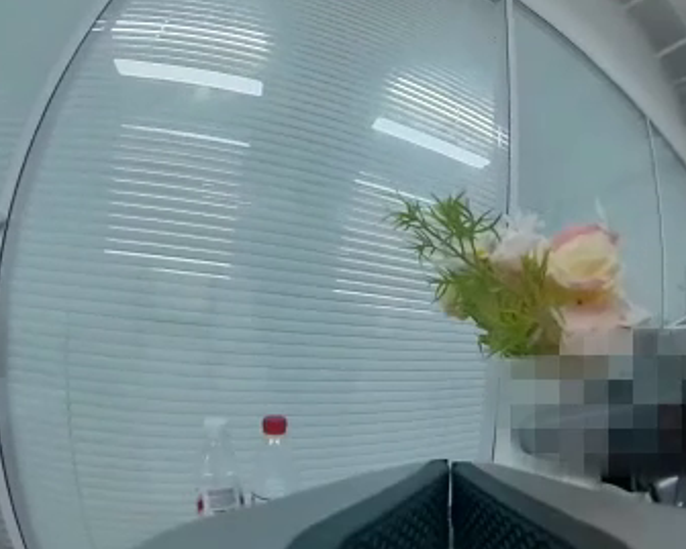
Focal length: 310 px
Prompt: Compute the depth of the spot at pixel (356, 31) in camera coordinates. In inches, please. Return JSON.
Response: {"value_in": 28.6}

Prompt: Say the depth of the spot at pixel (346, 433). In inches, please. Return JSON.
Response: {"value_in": 23.4}

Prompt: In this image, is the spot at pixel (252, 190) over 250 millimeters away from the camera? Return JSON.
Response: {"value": true}

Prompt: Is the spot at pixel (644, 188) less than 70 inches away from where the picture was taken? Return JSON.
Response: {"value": true}

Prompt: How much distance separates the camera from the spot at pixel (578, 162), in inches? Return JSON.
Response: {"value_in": 34.2}

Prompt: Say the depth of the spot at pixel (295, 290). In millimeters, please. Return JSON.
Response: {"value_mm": 617}

